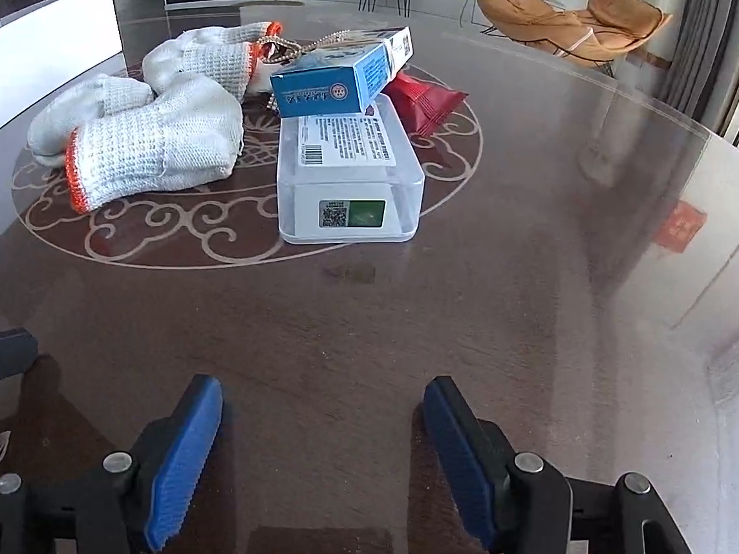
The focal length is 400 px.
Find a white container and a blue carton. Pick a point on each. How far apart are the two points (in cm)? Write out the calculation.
White container: pixel (350, 174), depth ≈ 15.9 cm
Blue carton: pixel (335, 78), depth ≈ 17.0 cm
Gap in the image plane ≈ 5.1 cm
Depth gap = 17.0 − 15.9 = 1.1 cm
Total distance = √(gap in the image plane² + depth gap²) = √(5.1² + 1.1²) = 5.2 cm
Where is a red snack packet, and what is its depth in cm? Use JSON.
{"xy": [421, 105], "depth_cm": 23.0}
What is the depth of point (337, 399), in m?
0.133
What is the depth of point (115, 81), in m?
0.234
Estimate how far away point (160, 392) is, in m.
0.133
